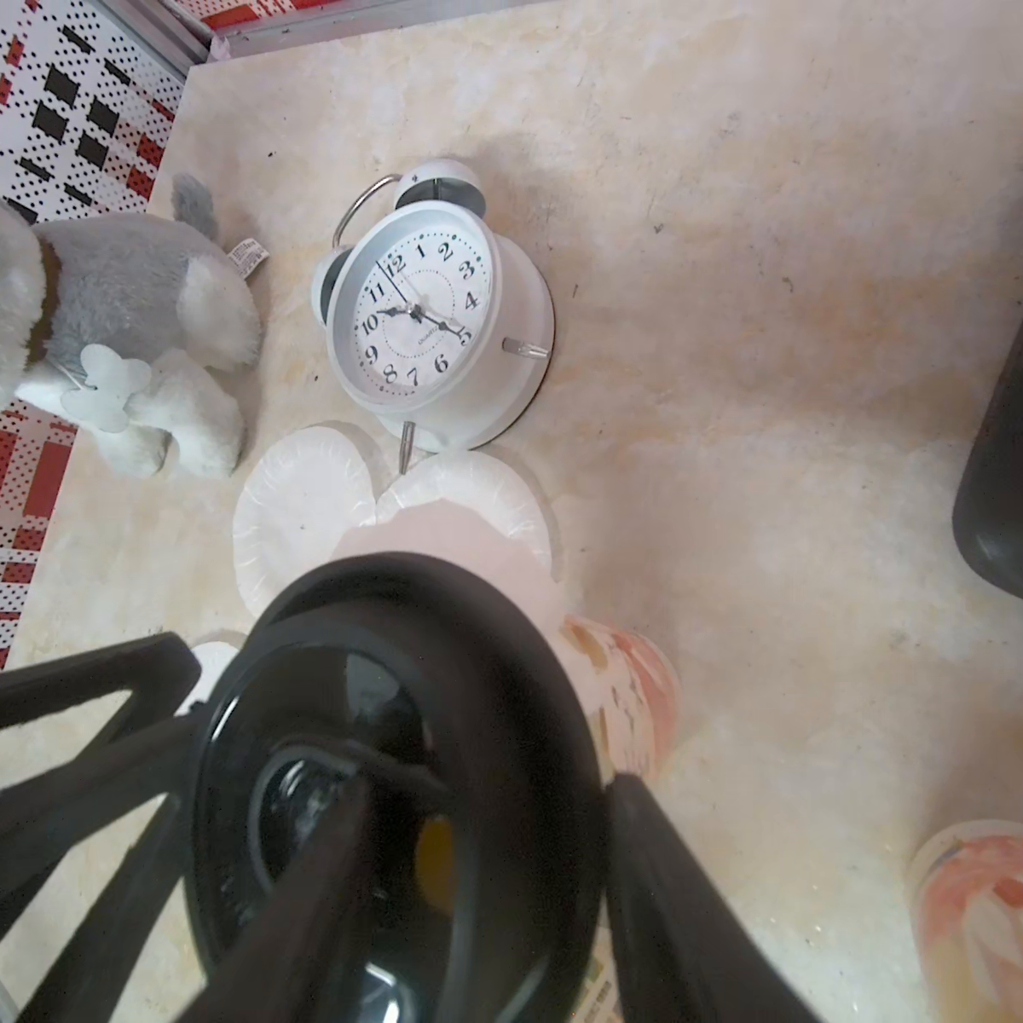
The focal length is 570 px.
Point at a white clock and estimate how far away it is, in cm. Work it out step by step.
Pixel: (431, 303)
Edges: (337, 375), (522, 251)
Size in pixels = sqrt((522 - 337)^2 + (375 - 251)^2) = 223 px
Physical size: about 10.9 cm
Depth = focal length * physical size / size in pixels = 570 * 10.9 / 223 = 27.9 cm
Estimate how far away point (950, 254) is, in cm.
22.5
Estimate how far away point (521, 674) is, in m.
0.095
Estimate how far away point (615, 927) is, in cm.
8.7
